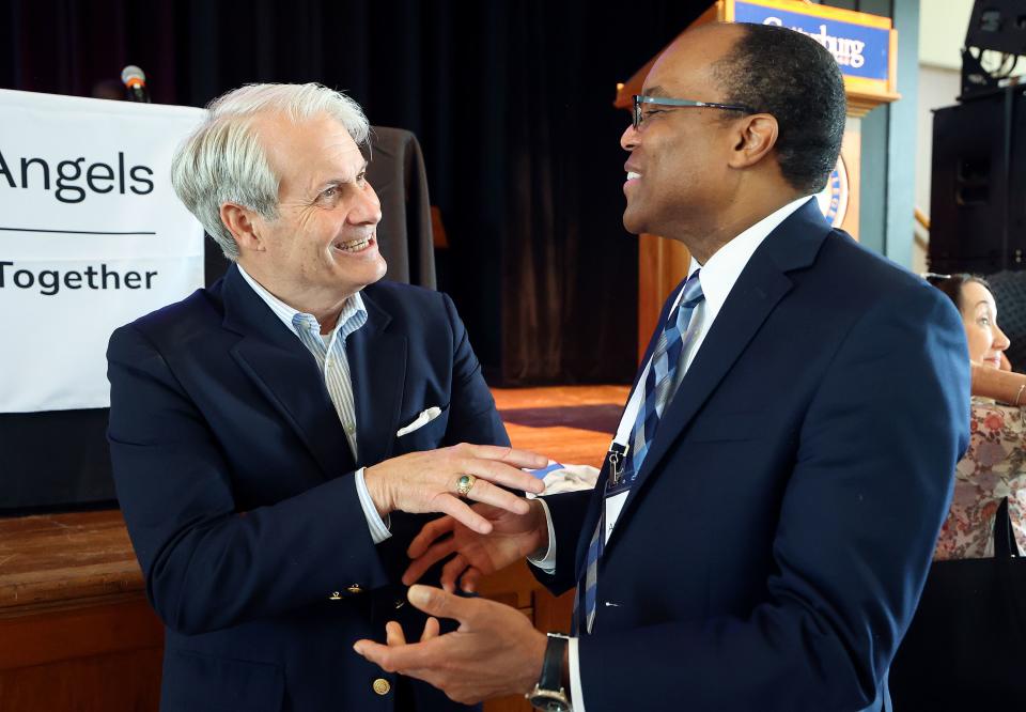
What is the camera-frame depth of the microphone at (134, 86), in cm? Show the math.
Edge pixels: (132, 65), (136, 102)
Real size parallel to the image plane ≈ 9.6 cm
Size in pixels = √((136 - 132)² + (102 - 65)²) = 37 px
Focal length ≈ 840 px
Depth = focal length · real size / size in pixels = 840 · 9.6 / 37 = 217.9 cm
